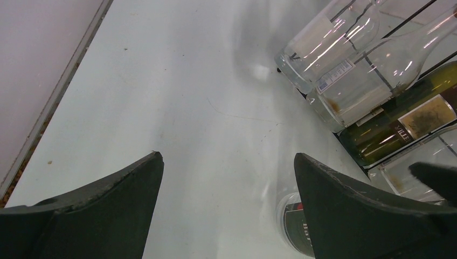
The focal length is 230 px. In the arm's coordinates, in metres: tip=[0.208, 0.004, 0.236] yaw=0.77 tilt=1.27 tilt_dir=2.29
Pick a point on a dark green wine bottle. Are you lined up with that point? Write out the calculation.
Dark green wine bottle: pixel (421, 110)
Going straight down, the gripper lands at: (203, 195)
Error right in the image ≈ 0.302 m
Error up in the image ≈ 0.110 m
Image right, in the arm's axes = (cos(yaw), sin(yaw)) = (cos(0.77), sin(0.77)) = (0.718, 0.696)
Image up, in the arm's axes = (-sin(yaw), cos(yaw)) = (-0.696, 0.718)
Move = error right · image right + error up · image up = 0.302 · (0.718, 0.696) + 0.110 · (-0.696, 0.718) = (0.140, 0.289) m
Target = tip + move = (0.208, 0.004) + (0.140, 0.289) = (0.348, 0.293) m
Distance to move = √(0.140² + 0.289²) = 0.321 m
Lined up (within 0.02 m)? 0.321 ≥ 0.02, so no
